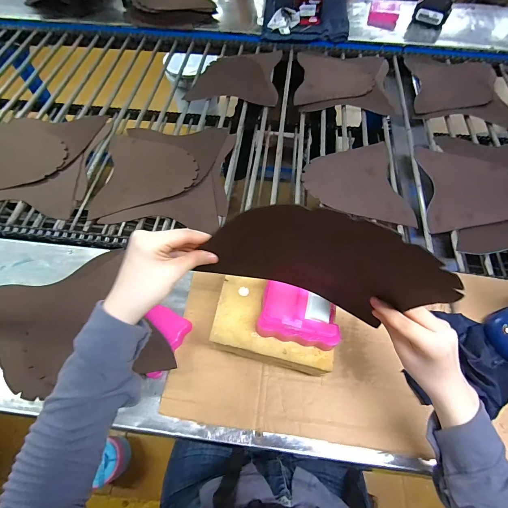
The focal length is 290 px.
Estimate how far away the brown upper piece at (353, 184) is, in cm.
70.3
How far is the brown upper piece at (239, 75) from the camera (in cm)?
91.6
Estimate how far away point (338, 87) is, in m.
0.885
